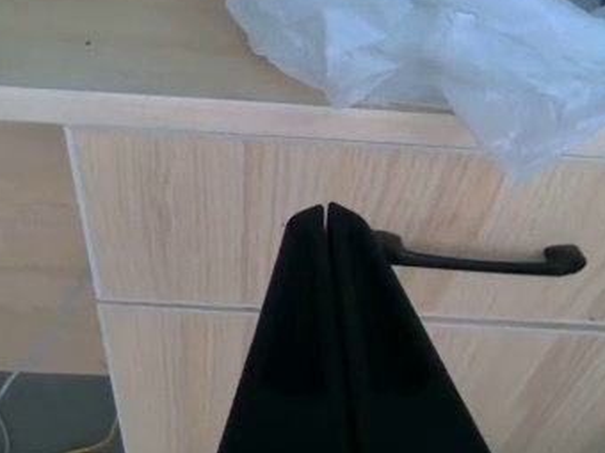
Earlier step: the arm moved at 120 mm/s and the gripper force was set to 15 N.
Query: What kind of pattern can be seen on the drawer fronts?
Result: Streaky wood grain.
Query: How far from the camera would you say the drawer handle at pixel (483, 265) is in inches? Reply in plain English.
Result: Roughly 12.6 inches from the viewpoint.
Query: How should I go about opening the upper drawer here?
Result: Grip the handle and pull gently outward.
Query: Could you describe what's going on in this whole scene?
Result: A black gripper with its two fingers together points toward a pale wooden cabinet with drawers and a dark handle. A crumpled, translucent whitish plastic sheet or bag lies on top and hangs over the front edge. At the lower left there is a patch of grey floor with some thin cables.
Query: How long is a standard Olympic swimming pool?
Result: A standard Olympic swimming pool is 50 metres long.
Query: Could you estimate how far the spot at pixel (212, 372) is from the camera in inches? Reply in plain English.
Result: The depth is 15.5 inches.
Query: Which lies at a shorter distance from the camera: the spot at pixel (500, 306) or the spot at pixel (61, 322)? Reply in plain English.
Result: Pretty sure it's the spot at pixel (500, 306).
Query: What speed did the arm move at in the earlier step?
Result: 120 mm/s
